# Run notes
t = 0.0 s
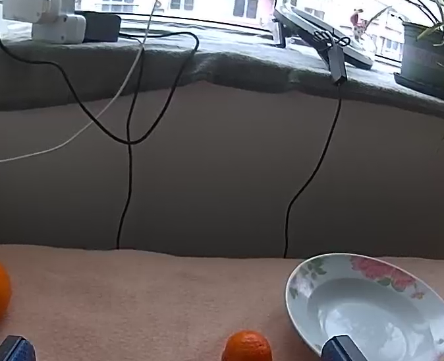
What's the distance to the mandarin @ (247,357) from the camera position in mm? 267
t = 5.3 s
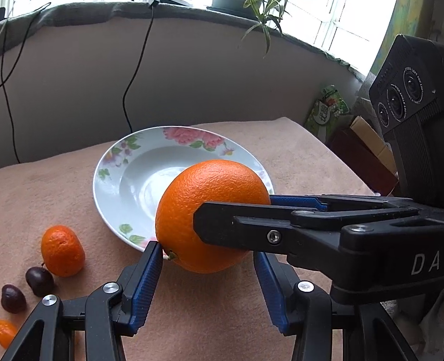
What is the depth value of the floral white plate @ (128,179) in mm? 209
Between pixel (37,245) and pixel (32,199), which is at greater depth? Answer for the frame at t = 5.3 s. pixel (32,199)
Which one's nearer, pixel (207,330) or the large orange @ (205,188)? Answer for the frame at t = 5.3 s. large orange @ (205,188)
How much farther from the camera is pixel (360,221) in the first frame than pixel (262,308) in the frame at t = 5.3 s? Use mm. 466
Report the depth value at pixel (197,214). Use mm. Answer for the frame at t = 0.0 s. 562
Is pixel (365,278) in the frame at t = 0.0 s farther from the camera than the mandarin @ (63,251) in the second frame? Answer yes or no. yes
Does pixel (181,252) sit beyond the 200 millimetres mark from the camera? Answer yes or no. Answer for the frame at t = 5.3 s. no
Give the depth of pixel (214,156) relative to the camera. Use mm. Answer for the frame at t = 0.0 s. 534
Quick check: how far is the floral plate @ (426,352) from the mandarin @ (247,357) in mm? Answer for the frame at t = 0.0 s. 181
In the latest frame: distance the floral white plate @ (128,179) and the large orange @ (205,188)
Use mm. 132
